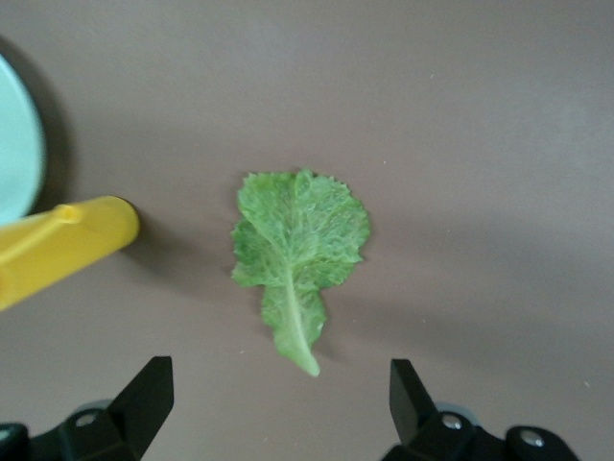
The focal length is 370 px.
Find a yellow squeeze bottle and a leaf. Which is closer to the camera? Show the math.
Yellow squeeze bottle: at (45, 247), depth ≈ 22.5 cm
Leaf: at (301, 230), depth ≈ 30.4 cm
Depths: 22.5 < 30.4
Closer: yellow squeeze bottle
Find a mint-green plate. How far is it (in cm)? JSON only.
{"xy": [22, 141], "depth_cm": 31.5}
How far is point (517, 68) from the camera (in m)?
0.27
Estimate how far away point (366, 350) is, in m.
0.35
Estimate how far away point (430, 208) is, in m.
0.31
